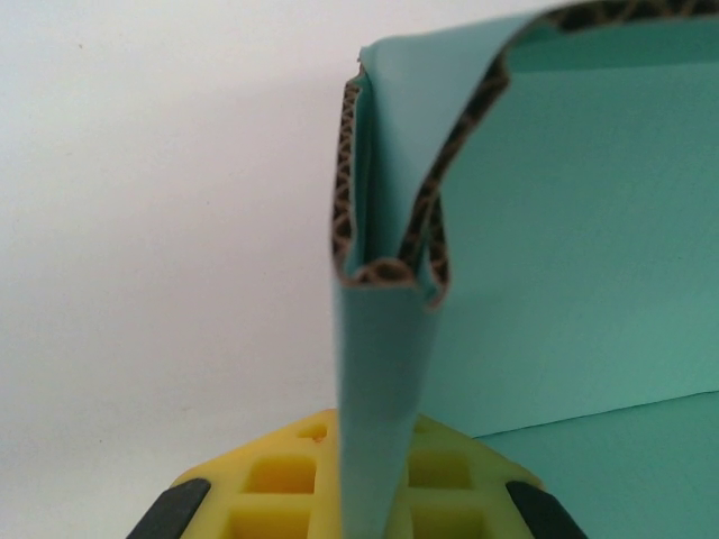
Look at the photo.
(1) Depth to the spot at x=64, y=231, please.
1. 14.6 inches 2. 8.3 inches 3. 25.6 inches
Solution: 2.
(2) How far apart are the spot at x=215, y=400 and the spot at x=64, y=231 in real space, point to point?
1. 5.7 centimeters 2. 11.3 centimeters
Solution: 2.
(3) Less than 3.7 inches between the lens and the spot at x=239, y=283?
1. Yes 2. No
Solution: 2.
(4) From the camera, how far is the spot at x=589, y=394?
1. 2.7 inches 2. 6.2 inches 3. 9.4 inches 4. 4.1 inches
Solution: 2.
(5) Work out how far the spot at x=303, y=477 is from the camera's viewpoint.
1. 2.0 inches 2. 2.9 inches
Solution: 2.
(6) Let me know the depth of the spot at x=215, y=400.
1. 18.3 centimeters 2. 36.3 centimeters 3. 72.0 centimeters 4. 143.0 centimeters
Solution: 1.
